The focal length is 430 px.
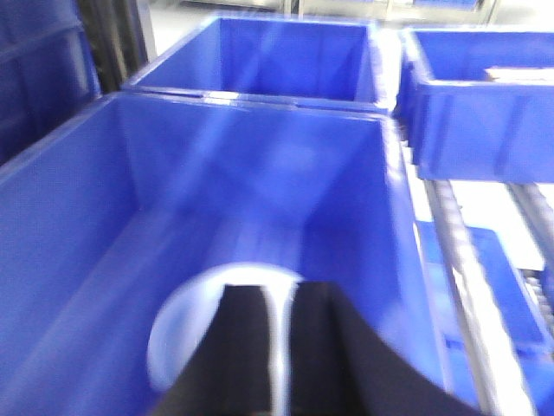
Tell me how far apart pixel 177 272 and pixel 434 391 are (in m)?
0.474

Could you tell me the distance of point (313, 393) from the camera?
79mm

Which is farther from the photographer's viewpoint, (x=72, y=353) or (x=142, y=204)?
(x=142, y=204)

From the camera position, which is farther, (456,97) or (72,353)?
(456,97)

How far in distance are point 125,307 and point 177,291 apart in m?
0.057

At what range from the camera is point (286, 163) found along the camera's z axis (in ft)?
1.798

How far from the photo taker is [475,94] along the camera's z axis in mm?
634

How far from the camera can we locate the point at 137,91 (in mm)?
558

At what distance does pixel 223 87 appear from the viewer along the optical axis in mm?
984

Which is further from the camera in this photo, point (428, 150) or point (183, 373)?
point (428, 150)

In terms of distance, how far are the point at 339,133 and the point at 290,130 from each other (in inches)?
2.35

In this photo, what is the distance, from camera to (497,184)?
72.4 cm

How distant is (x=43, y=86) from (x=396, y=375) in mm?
718

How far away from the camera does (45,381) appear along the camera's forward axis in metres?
0.391

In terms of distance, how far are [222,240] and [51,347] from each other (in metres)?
0.230

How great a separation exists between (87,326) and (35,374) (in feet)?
0.208

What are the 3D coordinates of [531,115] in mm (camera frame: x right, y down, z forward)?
(375, -114, 634)

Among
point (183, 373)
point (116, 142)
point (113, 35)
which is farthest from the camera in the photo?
point (113, 35)

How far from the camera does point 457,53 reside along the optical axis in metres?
0.870

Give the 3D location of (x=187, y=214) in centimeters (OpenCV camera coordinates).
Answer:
(-12.6, 3.0, 60.7)

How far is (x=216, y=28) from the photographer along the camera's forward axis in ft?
2.982

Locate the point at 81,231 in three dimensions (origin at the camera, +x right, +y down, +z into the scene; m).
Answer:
(-0.216, 0.043, 0.480)

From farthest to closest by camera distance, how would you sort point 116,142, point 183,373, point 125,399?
point 116,142, point 125,399, point 183,373
